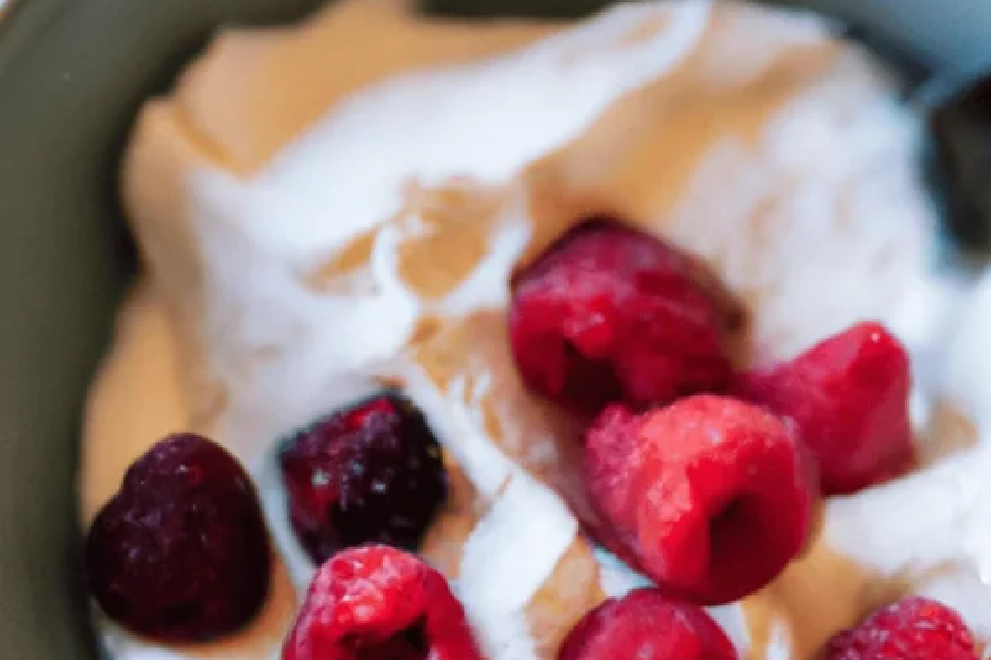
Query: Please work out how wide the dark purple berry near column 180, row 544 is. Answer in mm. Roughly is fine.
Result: 17
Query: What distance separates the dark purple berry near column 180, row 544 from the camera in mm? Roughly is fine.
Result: 200
